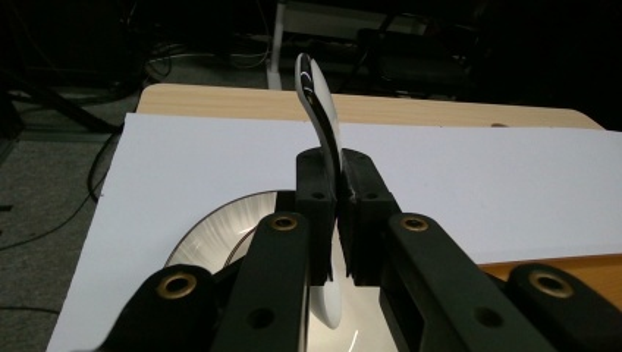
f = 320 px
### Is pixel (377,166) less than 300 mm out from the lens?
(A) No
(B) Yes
(A) No

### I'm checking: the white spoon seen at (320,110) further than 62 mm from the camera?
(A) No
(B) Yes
(B) Yes

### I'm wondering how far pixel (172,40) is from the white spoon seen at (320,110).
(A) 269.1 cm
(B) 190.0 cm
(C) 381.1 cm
(B) 190.0 cm

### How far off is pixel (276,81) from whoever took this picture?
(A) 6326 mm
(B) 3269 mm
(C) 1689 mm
(C) 1689 mm

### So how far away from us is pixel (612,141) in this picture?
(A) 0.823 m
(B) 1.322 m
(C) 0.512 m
(C) 0.512 m

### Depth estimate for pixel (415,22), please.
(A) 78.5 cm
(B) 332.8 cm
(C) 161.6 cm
(C) 161.6 cm

